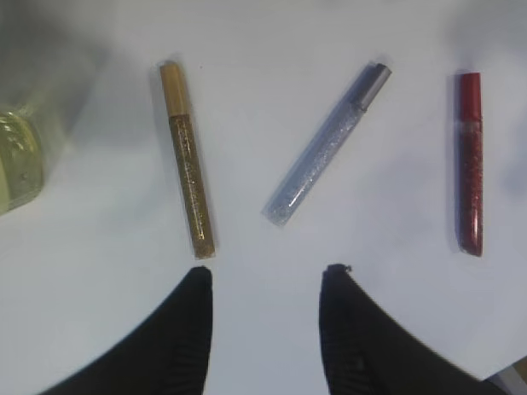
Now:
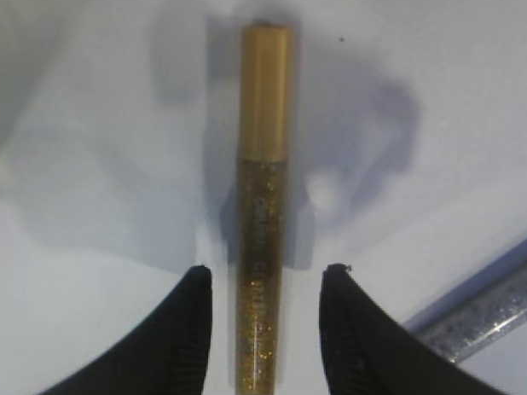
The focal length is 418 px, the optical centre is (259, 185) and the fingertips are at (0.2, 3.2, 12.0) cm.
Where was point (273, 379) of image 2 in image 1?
[210, 233]
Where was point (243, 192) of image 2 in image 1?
[173, 130]
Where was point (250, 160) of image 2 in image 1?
[173, 116]
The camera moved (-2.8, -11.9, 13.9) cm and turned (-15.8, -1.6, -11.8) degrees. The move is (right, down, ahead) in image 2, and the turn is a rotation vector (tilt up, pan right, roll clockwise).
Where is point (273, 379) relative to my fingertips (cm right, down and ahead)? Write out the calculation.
In image 1: (210, 233)
Lens distortion: small
Corrected for the turn = (210, 233) rotated by (15.8, 1.6, 11.8) degrees = (225, 108)
Disparity in y = 108 - 379 = -271 px
Pixels from centre = 108 - 185 = -77 px
Depth = (focal length × move down - pixels from centre × move ahead) / disparity = (418 × (-11.9) - (-77) × 13.9) / (-271) = (-4974.2 - (-1070.3)) / (-271) = -3903.9 / (-271) = 14.4 cm
Right of the camera = (x - centre x) × depth / focal length = (273 - 259) × 14.4 / 418 = 0.5 cm
Down from the camera = (y - centre y) × depth / focal length = (379 - 185) × 14.4 / 418 = 6.7 cm
Offset = (right, down, depth) - fingertips = (0.5, 6.7, 14.4) - (0.2, 3.2, 12.0) = (0.3, 3.5, 2.4) cm
Between the fingers? no
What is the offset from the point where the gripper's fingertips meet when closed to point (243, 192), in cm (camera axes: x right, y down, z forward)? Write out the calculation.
In image 1: (173, 130)
Lens distortion: small
Corrected for the turn = (173, 130) rotated by (15.8, 1.6, 11.8) degrees = (205, -11)
Disparity in y = -11 - 192 = -203 px
Pixels from centre = -11 - 185 = -196 px
Depth = (focal length × move down - pixels from centre × move ahead) / disparity = (418 × (-11.9) - (-196) × 13.9) / (-203) = (-4974.2 - (-2724.4)) / (-203) = -2249.8 / (-203) = 11.1 cm
Right of the camera = (x - centre x) × depth / focal length = (243 - 259) × 11.1 / 418 = -0.4 cm
Down from the camera = (y - centre y) × depth / focal length = (192 - 185) × 11.1 / 418 = 0.2 cm
Offset = (right, down, depth) - fingertips = (-0.4, 0.2, 11.1) - (0.2, 3.2, 12.0) = (-0.6, -3.0, -0.9) cm
Between the fingers? no
